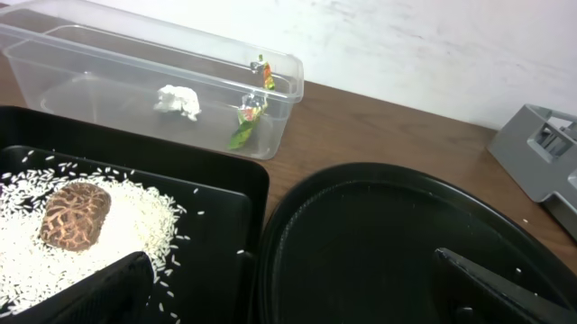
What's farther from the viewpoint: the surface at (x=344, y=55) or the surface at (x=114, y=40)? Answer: The surface at (x=344, y=55)
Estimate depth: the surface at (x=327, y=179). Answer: About 35.6cm
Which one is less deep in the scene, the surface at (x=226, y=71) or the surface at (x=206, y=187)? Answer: The surface at (x=206, y=187)
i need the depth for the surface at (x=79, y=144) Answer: About 29.1cm
